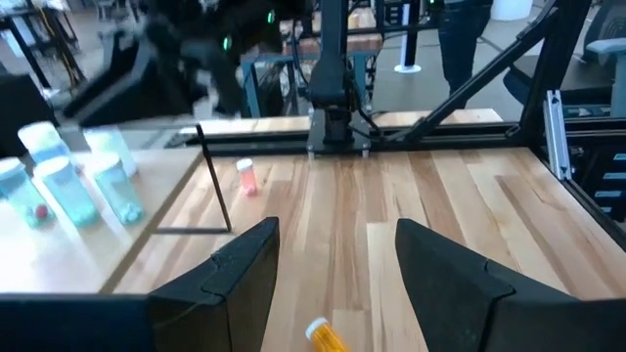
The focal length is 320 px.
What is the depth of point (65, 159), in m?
0.275
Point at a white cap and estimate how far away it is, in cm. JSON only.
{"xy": [320, 321], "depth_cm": 32.5}
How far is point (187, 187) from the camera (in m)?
0.592
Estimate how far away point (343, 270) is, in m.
0.405
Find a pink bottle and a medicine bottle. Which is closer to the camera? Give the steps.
Pink bottle: pixel (245, 164), depth ≈ 53.0 cm
Medicine bottle: pixel (55, 171), depth ≈ 26.3 cm
Depths: 26.3 < 53.0
Closer to the camera: medicine bottle
